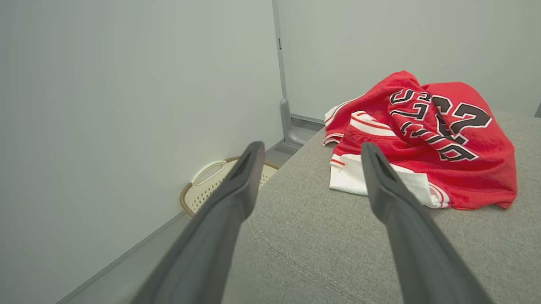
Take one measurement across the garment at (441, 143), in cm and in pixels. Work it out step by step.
Real size ~ 27.9 cm
Endpoints: (325, 122), (514, 156)
Apparent size = sqrt((514 - 325)**2 + (156 - 122)**2) = 192 px
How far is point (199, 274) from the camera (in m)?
0.057
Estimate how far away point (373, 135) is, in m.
0.314
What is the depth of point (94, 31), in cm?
39.5
